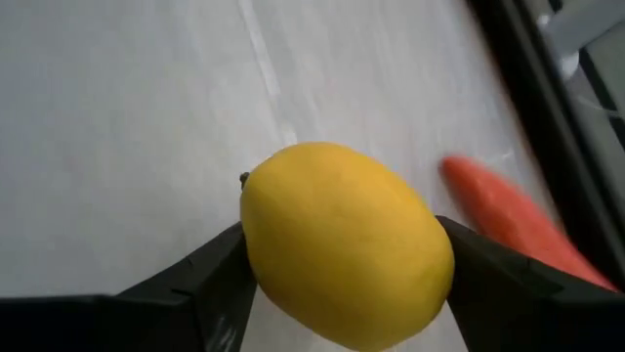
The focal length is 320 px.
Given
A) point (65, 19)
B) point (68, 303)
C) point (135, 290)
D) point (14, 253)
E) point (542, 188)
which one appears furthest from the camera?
point (542, 188)

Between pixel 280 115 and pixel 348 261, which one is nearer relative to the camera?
pixel 348 261

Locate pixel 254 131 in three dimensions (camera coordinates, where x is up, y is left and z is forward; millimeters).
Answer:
(25, 31, 168)

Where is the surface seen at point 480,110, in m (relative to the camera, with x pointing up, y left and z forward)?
(0.042, -0.105, 0.199)

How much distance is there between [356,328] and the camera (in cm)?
8.1

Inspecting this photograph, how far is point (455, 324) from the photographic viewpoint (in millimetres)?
161

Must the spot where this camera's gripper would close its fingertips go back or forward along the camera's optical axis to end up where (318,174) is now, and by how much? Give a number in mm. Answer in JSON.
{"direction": "back", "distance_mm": 21}

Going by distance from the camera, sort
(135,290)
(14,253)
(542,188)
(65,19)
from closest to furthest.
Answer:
(135,290) < (14,253) < (65,19) < (542,188)

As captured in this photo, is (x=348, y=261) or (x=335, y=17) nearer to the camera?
(x=348, y=261)

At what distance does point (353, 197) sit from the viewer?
0.281 feet

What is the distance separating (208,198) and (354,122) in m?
0.089

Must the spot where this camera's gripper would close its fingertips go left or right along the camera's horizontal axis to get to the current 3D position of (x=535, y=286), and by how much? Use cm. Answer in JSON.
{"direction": "right", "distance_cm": 3.3}

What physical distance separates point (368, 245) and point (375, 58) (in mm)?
146

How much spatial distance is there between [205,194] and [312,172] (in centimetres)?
8.6

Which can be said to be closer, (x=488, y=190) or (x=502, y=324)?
(x=502, y=324)

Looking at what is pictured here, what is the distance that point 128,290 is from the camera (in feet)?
0.201

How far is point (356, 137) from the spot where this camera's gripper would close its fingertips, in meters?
0.082

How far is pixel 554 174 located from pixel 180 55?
0.224 metres

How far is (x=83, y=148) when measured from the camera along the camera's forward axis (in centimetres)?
14.9

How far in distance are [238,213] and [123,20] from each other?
12.0 cm

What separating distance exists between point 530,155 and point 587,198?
3.6cm

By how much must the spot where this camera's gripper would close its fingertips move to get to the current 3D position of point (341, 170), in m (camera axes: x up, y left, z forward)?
(0.021, 0.003, -0.020)

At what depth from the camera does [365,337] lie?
82 mm

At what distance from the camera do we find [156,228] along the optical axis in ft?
0.485

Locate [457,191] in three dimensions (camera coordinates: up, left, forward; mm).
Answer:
(-7, -80, 177)

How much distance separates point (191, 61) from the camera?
0.169 metres

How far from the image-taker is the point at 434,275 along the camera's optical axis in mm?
80
